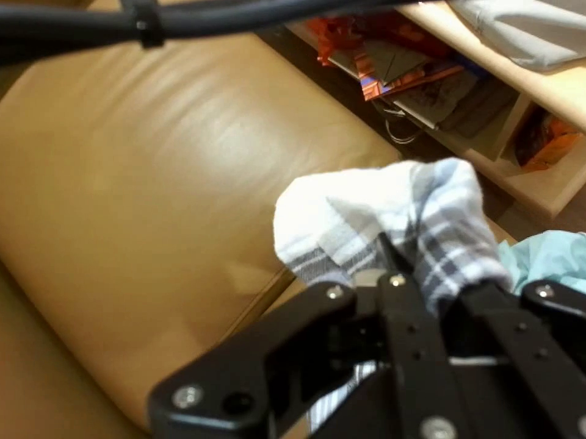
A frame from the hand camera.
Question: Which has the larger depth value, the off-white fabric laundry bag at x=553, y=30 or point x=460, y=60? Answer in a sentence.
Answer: Comparing the off-white fabric laundry bag at x=553, y=30 with point x=460, y=60, the object at greater depth is point x=460, y=60.

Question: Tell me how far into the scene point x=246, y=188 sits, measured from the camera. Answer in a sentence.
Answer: The depth at point x=246, y=188 is 63.9 cm.

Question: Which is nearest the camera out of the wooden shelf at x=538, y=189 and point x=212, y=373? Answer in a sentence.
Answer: Depth-wise, of the wooden shelf at x=538, y=189 and point x=212, y=373, the nearer is point x=212, y=373.

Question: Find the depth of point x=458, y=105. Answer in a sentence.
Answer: The distance between the camera and point x=458, y=105 comes out to 89.7 cm.

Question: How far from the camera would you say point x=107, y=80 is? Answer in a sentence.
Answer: The distance from the camera to point x=107, y=80 is 76.4 cm.

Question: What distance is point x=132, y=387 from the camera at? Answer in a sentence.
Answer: Seen from the camera, point x=132, y=387 lies at a depth of 62.6 cm.

